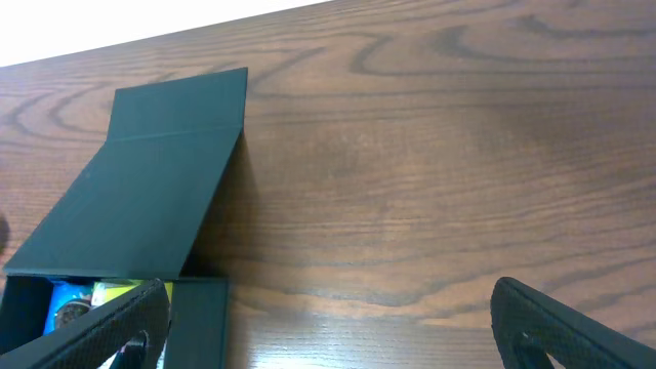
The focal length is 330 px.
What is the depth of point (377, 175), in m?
0.323
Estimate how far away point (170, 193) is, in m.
0.331
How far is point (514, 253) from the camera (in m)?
0.275
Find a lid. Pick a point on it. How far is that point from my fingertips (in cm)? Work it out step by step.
Where the fingertips would meet: pixel (324, 304), depth ≈ 9.5 cm
Lid: pixel (117, 231), depth ≈ 31.2 cm
Forward = object depth - fingertip depth = 31.2 - 9.5 = 21.7 cm
Right of the fingertips ≈ -19.6 cm
Down from the fingertips ≈ 1.1 cm
Straight-line distance = √(forward² + right² + down²) = √(21.7² + (-19.6)² + 1.1²) = 29.3 cm
